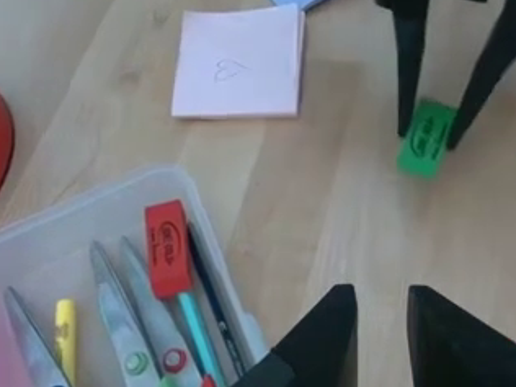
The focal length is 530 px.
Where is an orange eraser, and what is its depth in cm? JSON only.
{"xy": [165, 214], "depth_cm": 27.3}
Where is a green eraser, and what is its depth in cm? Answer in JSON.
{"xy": [423, 147], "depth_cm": 25.9}
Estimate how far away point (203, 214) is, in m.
0.253
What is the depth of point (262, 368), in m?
0.071
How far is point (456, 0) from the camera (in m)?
0.341
